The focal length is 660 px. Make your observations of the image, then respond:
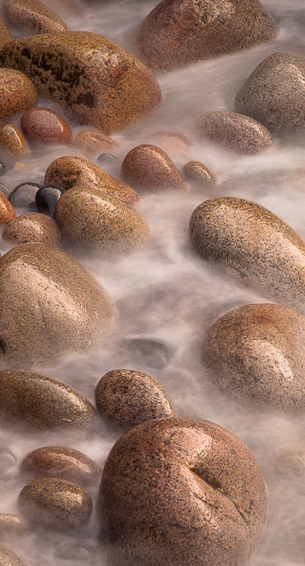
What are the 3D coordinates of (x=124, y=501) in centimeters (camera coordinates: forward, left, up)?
(260, 11, -87)

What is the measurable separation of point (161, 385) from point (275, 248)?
1.30 m

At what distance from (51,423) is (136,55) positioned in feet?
15.1

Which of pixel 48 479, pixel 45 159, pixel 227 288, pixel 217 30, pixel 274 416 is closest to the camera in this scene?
pixel 48 479

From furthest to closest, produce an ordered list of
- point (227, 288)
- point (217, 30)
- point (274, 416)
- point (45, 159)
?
point (217, 30) > point (45, 159) > point (227, 288) > point (274, 416)

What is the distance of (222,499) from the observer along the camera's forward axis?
2.61 metres

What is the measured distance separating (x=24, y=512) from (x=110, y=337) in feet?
4.12

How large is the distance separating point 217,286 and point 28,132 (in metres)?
2.04

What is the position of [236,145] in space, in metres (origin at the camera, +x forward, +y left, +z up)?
(5.52, -0.70, 1.14)

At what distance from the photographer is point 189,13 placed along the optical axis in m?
6.35

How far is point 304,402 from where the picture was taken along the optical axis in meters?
3.40

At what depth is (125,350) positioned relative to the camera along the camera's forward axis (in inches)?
144

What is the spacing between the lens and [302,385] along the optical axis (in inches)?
134

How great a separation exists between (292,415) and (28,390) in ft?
4.43

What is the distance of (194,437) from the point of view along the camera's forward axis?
2739 mm

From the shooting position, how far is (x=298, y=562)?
2.67m

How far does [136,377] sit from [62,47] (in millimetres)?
3361

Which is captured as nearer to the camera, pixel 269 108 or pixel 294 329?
pixel 294 329

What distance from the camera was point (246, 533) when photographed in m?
2.64

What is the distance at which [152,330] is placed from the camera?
152 inches

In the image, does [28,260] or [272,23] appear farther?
[272,23]

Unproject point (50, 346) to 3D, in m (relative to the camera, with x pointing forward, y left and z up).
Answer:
(3.49, 0.54, -0.34)

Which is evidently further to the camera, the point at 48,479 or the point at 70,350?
the point at 70,350
